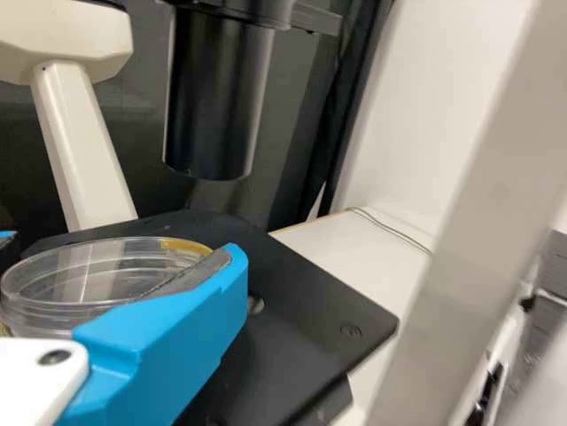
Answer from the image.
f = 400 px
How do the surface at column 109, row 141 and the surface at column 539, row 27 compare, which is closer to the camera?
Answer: The surface at column 539, row 27.
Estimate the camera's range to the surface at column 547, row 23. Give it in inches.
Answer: 4.1 inches.
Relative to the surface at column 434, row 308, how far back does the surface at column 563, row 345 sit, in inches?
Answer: 1.0 inches.
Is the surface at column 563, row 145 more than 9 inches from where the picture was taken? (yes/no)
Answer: No.
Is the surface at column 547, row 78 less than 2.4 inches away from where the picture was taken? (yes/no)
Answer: No.
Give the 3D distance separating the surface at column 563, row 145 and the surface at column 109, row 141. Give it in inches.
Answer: 10.9 inches.
